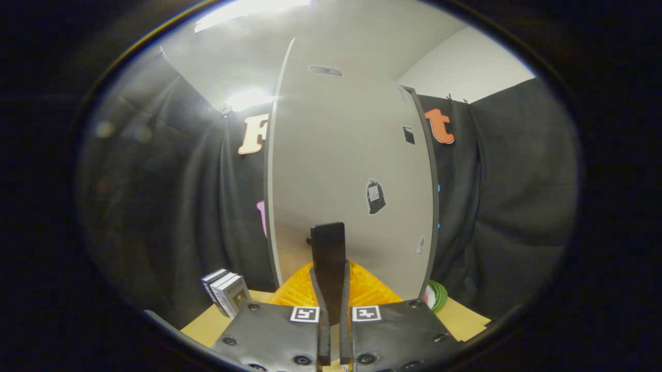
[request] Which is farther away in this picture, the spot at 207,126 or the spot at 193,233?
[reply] the spot at 207,126
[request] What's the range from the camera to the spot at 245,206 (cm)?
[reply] 81.2 cm
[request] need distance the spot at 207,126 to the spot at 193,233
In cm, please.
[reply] 68.7 cm
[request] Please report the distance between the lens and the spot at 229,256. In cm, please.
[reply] 78.6 cm
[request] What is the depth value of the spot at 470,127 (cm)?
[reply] 75.3 cm
